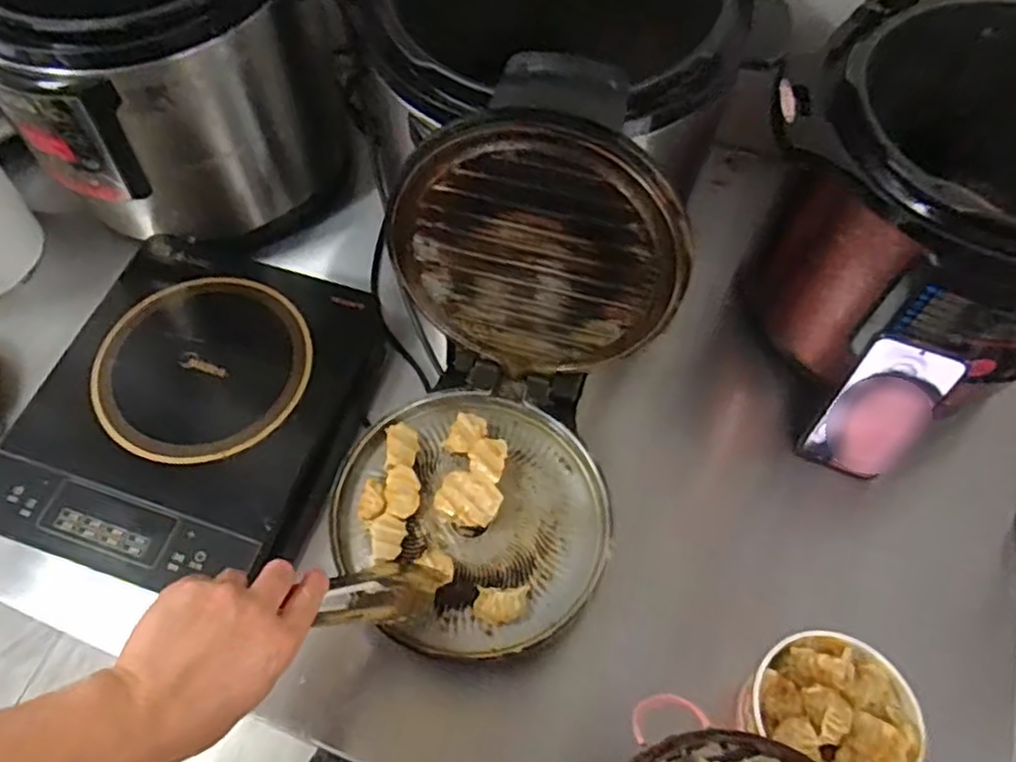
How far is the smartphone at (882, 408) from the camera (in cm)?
64.7
